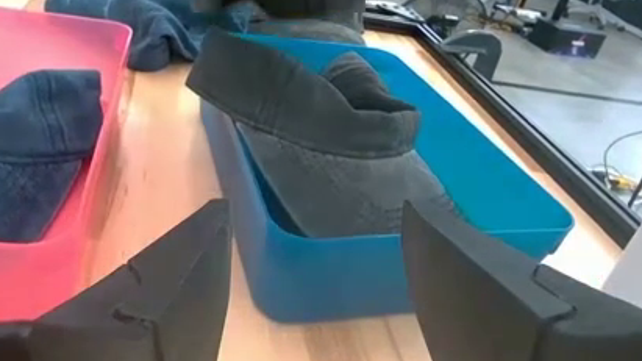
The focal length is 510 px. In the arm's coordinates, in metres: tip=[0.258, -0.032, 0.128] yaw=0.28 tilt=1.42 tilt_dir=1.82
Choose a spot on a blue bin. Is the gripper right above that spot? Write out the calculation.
Blue bin: pixel (489, 185)
Spot straight below the gripper: below the image
Offset right in the image ≈ 0.160 m
Offset up in the image ≈ 0.196 m
Image right, in the arm's axes = (cos(yaw), sin(yaw)) = (cos(0.28), sin(0.28)) = (0.961, 0.276)
Image up, in the arm's axes = (-sin(yaw), cos(yaw)) = (-0.276, 0.961)
Move = offset right × image right + offset up × image up = 0.160 × (0.961, 0.276) + 0.196 × (-0.276, 0.961) = (0.100, 0.233) m
Goal = tip + move = (0.258, -0.032) + (0.100, 0.233) = (0.358, 0.201) m
Length of the move = √(0.100² + 0.233²) = 0.254 m
Lined up (within 0.02 m)? 0.254 ≥ 0.02, so no
